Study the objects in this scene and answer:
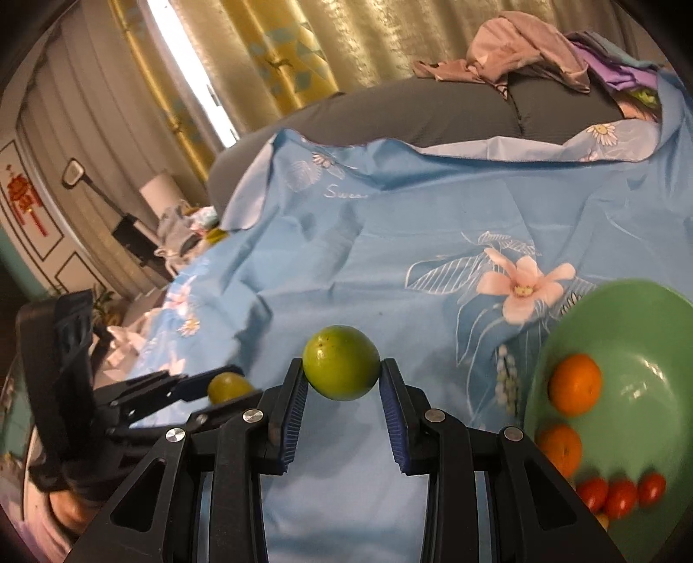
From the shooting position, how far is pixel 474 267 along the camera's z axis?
241 mm

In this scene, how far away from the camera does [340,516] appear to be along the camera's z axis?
6.14 inches

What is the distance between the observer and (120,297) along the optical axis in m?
1.770

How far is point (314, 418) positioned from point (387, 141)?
44.2cm

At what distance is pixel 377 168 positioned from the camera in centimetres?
44.6

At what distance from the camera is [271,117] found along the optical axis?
2.775 ft

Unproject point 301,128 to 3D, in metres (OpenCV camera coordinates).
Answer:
(-0.092, -0.355, 0.478)

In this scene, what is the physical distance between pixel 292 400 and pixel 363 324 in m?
0.199

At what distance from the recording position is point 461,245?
303 mm

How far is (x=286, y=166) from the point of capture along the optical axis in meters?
0.507

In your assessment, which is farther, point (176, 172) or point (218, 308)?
point (176, 172)

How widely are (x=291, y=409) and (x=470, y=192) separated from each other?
42.6 centimetres

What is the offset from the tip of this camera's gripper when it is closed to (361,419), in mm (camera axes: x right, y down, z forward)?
(13, 70, 86)

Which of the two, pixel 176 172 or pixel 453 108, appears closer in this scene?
pixel 453 108

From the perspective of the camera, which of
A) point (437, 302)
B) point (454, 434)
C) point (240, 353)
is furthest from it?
point (240, 353)

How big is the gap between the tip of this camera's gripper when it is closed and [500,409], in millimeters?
112

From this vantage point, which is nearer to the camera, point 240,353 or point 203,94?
point 240,353

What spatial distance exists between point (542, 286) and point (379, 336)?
0.561ft

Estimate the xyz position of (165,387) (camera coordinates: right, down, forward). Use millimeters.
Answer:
(-132, 66, 156)

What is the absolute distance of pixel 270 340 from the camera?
32.1cm

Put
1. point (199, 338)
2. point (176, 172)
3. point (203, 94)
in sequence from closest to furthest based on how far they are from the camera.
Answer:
1. point (199, 338)
2. point (203, 94)
3. point (176, 172)

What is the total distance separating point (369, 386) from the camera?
4.33 inches

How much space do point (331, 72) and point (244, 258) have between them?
30.61 inches

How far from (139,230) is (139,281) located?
35.92 inches

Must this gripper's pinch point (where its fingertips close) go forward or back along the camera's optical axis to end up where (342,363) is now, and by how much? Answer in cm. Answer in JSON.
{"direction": "back", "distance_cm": 2.7}

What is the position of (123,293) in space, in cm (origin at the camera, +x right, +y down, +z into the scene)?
(-200.1, -2.9, 179.7)

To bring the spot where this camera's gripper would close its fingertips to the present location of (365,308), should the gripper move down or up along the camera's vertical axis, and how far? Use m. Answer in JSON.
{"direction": "up", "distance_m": 0.024}
